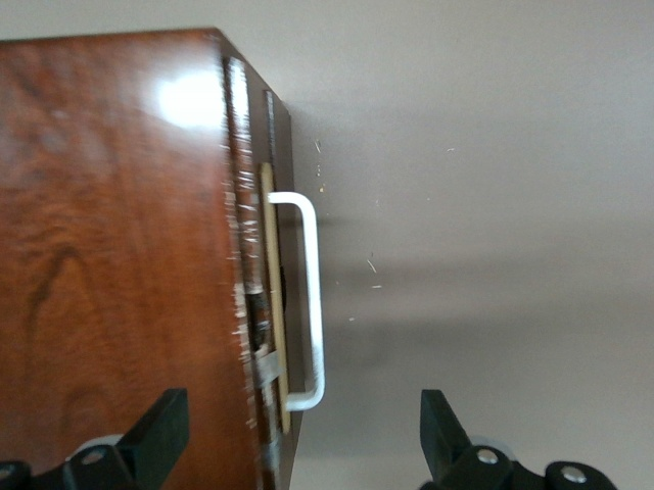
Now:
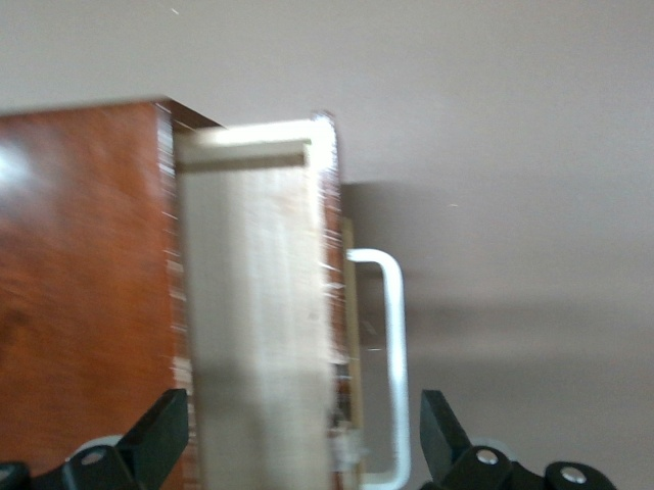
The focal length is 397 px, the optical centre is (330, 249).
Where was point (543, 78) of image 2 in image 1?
[534, 27]
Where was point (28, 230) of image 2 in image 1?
[71, 162]
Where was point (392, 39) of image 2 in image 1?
out of view
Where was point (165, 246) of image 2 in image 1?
[221, 178]
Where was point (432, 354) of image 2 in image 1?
[427, 288]
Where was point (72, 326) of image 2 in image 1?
[123, 257]
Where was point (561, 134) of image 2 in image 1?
[547, 82]
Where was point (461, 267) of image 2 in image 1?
[454, 208]
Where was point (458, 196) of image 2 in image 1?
[453, 140]
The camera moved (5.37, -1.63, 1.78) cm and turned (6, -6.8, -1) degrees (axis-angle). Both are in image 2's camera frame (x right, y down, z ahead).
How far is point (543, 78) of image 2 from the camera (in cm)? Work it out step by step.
Match in image 1: (534, 27)
Lens distortion: small
With the camera's turn undone = (534, 27) rotated by (-6, 6.8, 1) degrees = (588, 69)
Shift in x = 588 - 543 = 45 px
Pixels from centre = 588 - 330 = 258 px
Depth = (focal length * move right - pixels from centre * move ahead) / shift = (397 * 5.37 - 258 * 1.78) / 45 = (2131.89 - 459.24) / 45 = 1672.65 / 45 = 37.2 cm
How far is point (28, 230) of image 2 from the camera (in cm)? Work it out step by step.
Match in image 1: (71, 162)
Lens distortion: small
With the camera's turn undone = (71, 162) rotated by (-6, 6.8, 1) degrees = (138, 205)
Shift in x = 138 - 28 = 110 px
Pixels from centre = 138 - 330 = -192 px
Depth = (focal length * move right - pixels from centre * move ahead) / shift = (397 * 5.37 - (-192) * 1.78) / 110 = (2131.89 - (-341.76)) / 110 = 2473.65 / 110 = 22.5 cm
